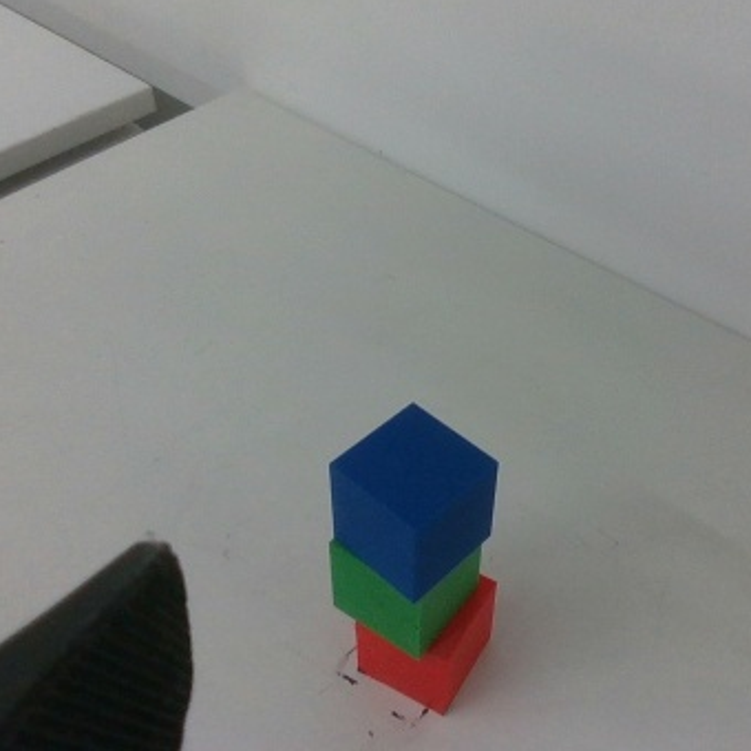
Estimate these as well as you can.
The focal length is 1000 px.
[request] Can you tell me how I should move the hand, sideways, vertically and forward or back, to get to the red cube seen at [429, 677]?
[reply] To get to the red cube seen at [429, 677]: 1.4 cm left, 23.3 cm down and 28.6 cm forward.
[request] Is the matte green cube seen at [409, 621] right of the gripper or left of it?
[reply] Confirmed: left.
[request] Based on the hand-eye camera, up or down to aim at the matte green cube seen at [409, 621]?
[reply] I'd say down.
[request] How far is the small matte dark blue cube seen at [414, 476] laterally from where the fingertips are?
[reply] 1.9 cm left.
[request] How far is the matte green cube seen at [409, 621] in front of your fingers, counting only the gripper's forward direction?
[reply] Around 26.4 cm to go.
[request] How far forward of the tool tip is the small matte dark blue cube seen at [414, 476], along the tool axis?
[reply] Roughly 25.5 cm.
